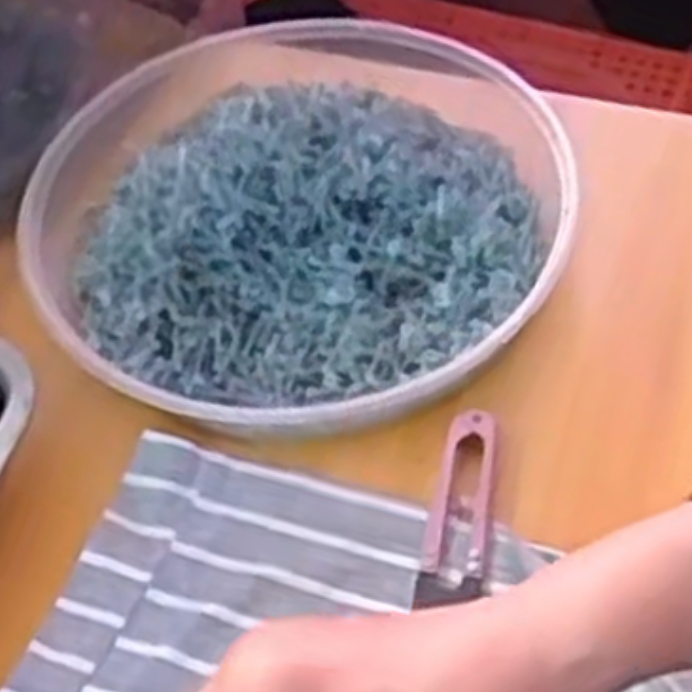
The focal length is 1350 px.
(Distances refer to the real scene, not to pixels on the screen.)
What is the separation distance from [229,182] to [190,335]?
0.210 ft

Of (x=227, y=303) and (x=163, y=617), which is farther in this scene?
(x=227, y=303)

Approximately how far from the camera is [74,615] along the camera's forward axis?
1.627ft

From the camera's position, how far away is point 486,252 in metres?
0.567

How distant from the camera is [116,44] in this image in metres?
0.674

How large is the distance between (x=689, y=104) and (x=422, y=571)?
0.598 m

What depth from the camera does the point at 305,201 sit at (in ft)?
1.865

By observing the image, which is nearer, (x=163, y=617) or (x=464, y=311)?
(x=163, y=617)

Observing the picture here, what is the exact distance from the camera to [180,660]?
0.481 m

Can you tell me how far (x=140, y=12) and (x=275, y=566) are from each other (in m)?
0.319

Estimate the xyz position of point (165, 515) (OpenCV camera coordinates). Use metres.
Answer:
(-0.065, 0.062, 0.515)

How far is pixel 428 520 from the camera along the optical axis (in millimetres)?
506

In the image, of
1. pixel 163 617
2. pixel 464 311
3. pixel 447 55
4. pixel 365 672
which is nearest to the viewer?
pixel 365 672

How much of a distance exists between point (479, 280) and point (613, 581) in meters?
0.204

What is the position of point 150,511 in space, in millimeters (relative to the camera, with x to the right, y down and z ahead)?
(-71, 61, 517)

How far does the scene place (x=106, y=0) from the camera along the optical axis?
2.234ft

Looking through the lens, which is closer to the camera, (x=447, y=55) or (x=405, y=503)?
(x=405, y=503)

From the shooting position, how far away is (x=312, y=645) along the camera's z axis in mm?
371

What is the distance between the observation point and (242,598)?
19.43 inches

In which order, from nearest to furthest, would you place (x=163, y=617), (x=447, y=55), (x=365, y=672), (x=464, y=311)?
(x=365, y=672) → (x=163, y=617) → (x=464, y=311) → (x=447, y=55)

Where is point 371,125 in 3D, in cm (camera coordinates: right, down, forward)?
(1.1, -9.3, 57.1)

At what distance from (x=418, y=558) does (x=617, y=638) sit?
13.8 cm

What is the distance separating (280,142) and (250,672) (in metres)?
0.261
